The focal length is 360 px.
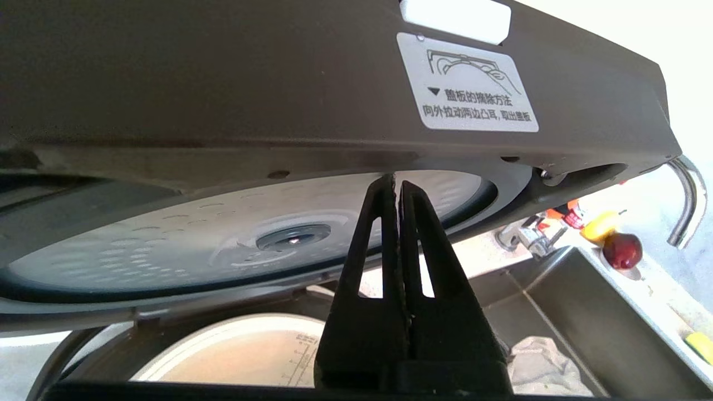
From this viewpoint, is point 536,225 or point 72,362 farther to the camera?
point 536,225

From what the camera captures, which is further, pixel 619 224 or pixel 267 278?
pixel 619 224

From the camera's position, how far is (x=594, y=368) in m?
0.91

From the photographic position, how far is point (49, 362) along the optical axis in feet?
1.02

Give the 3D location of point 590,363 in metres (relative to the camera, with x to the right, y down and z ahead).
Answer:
(0.594, 0.404, 0.916)

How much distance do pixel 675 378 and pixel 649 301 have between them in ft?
0.52

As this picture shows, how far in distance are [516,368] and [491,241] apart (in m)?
0.30

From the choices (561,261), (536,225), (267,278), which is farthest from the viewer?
(561,261)

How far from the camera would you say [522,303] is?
0.99 meters

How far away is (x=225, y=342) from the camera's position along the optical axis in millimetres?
298

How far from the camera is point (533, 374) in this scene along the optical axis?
823 millimetres

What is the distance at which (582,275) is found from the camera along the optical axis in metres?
0.90

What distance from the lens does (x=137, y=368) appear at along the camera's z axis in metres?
0.28

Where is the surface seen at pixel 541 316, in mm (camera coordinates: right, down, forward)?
(502, 303, 984)

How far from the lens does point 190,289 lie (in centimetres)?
25.1

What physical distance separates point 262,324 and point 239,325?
1.9 cm

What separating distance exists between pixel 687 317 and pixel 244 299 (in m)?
0.97

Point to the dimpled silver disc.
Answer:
(166, 234)
